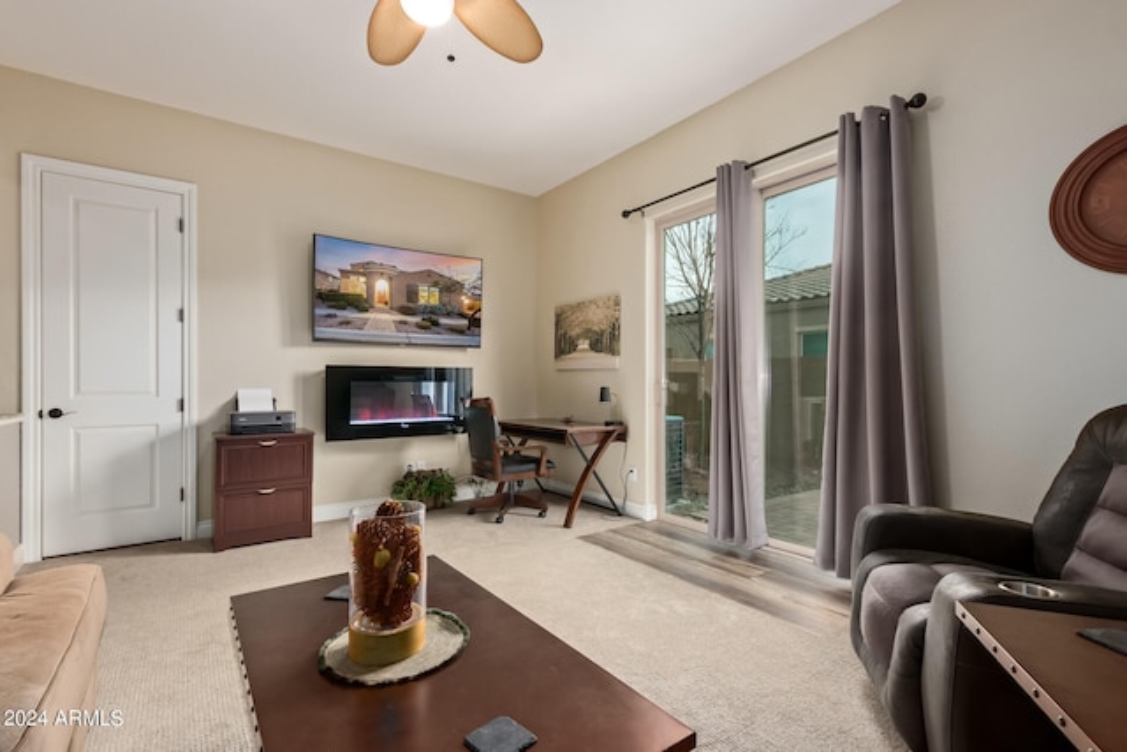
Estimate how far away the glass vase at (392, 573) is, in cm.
121.9
